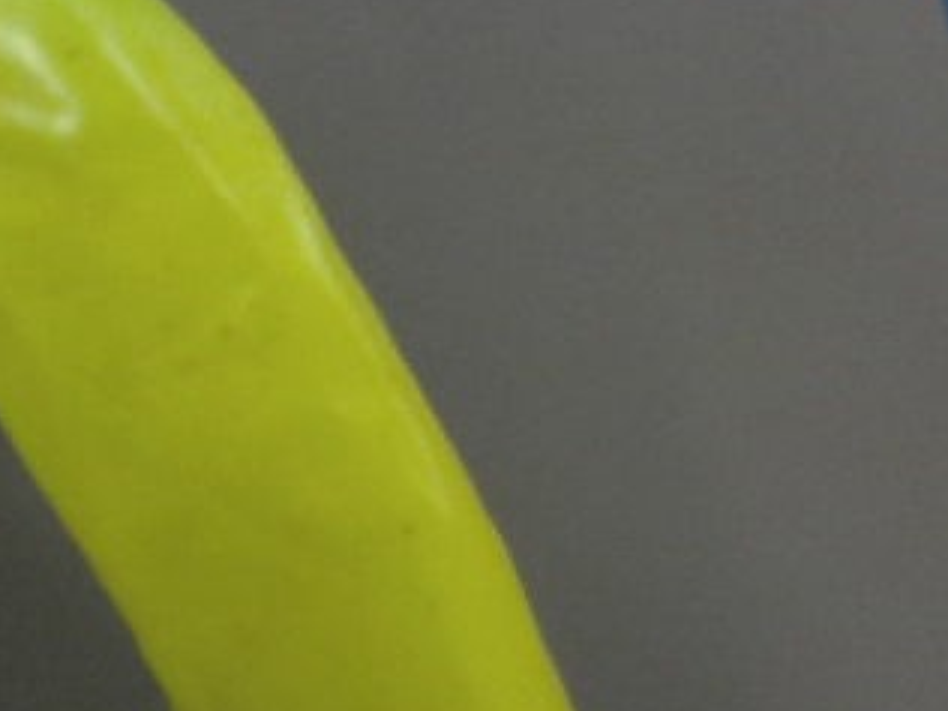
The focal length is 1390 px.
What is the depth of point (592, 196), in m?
0.405
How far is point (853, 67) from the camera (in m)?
0.458
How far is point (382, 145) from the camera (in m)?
0.378
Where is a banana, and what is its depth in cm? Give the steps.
Pixel: (163, 187)
Edges: (80, 542), (413, 377)
Span in pixels = √((413 − 80)² + (542 − 377)²) = 372 px
Actual span ≈ 4.2 cm
Depth = focal length × actual span / span in pixels = 1390 × 4.2 / 372 = 15.7 cm
